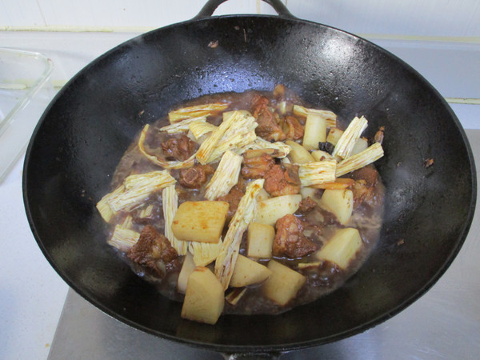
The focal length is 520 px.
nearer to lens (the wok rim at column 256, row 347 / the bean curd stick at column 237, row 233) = wok rim
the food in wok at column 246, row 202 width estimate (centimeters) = 23.9
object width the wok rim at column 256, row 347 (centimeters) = 29.2
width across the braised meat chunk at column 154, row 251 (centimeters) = 3.5
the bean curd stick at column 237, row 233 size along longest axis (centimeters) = 8.6
